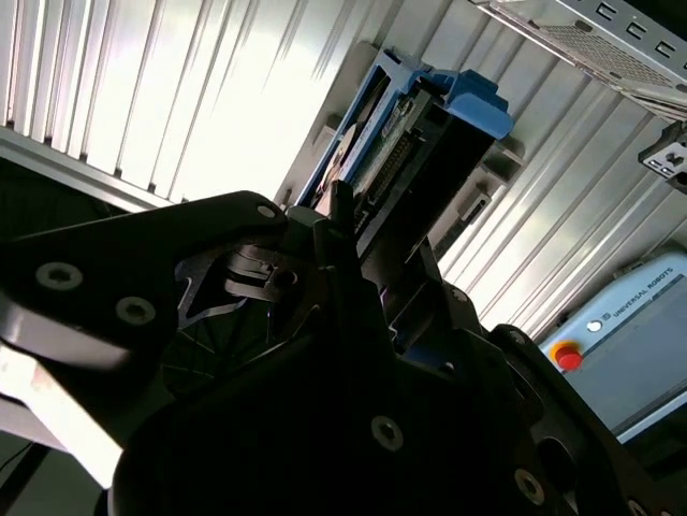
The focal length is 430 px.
Q: Tell me the distance between the camera and the red button at pixel <569, 358>.
A) 17.8 centimetres
B) 52.0 centimetres
C) 10.4 centimetres
D) 30.4 centimetres
A: B
Q: What's the z-distance of point <575, 200> from the camera?
A) 97.8 centimetres
B) 47.7 centimetres
C) 200.5 centimetres
A: B
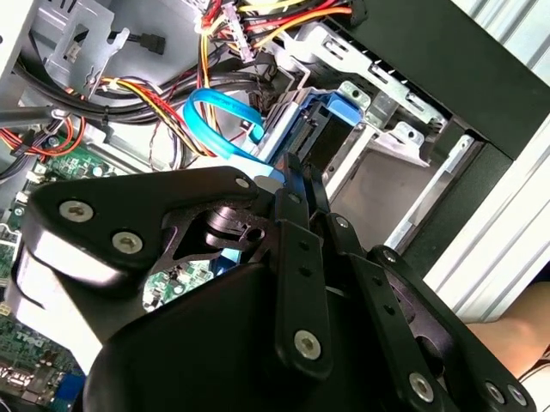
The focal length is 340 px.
Q: Tell me the distance between the camera and point <351, 384>.
A) 3.5 centimetres
B) 7.0 centimetres
A: B
Q: What's the z-distance of the disk at pixel <337, 120> from the camera?
A) 32.5 centimetres
B) 17.1 centimetres
A: B
